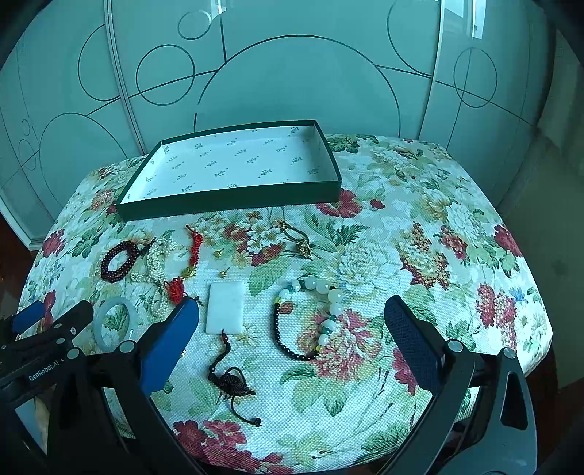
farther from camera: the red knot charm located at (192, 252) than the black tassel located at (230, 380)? Yes.
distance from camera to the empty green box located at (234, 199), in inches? Approximately 10.9 in.
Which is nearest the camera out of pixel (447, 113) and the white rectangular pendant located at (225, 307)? The white rectangular pendant located at (225, 307).
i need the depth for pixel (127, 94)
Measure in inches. Approximately 13.4 in.
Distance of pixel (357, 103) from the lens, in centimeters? Approximately 42.9 cm.
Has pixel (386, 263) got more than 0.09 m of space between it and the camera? Yes.
